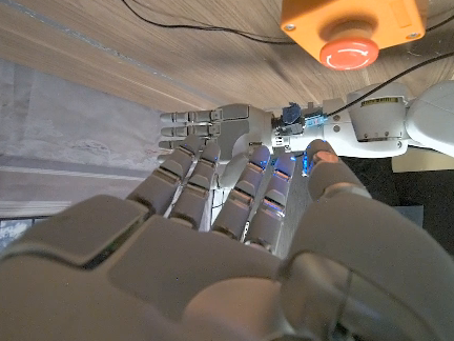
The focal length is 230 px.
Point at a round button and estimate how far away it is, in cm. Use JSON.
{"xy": [347, 53], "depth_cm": 16.6}
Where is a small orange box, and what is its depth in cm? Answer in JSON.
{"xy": [339, 12], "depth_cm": 15.4}
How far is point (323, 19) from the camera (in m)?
0.162
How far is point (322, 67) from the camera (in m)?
0.376
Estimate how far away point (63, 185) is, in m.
0.564
